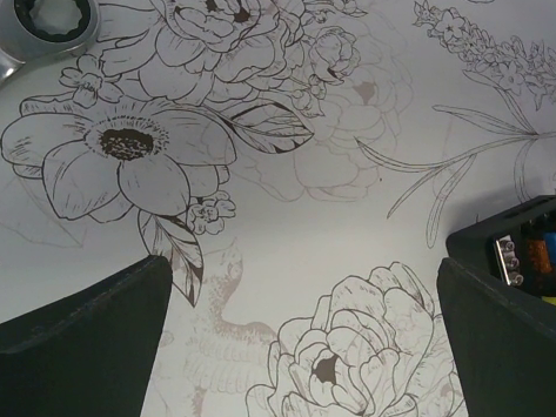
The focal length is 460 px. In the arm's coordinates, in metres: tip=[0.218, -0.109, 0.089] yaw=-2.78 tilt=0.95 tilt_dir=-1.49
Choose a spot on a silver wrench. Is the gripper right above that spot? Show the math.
Silver wrench: at (11, 41)
Where the gripper would land: (234, 250)
Gap right in the picture ≈ -0.095 m
Gap up in the picture ≈ 0.088 m
Picture right, in the arm's axes = (cos(yaw), sin(yaw)) = (cos(-2.78), sin(-2.78)) = (-0.935, -0.354)
Picture up, in the arm's axes = (-sin(yaw), cos(yaw)) = (0.354, -0.935)
Move = gap right × picture right + gap up × picture up = -0.095 × (-0.935, -0.354) + 0.088 × (0.354, -0.935) = (0.120, -0.049) m
New position = tip + move = (0.218, -0.109) + (0.120, -0.049) = (0.338, -0.158) m
Distance to move = √(0.120² + (-0.049)²) = 0.130 m
Lined up (within 0.02 m)? 0.130 ≥ 0.02, so no
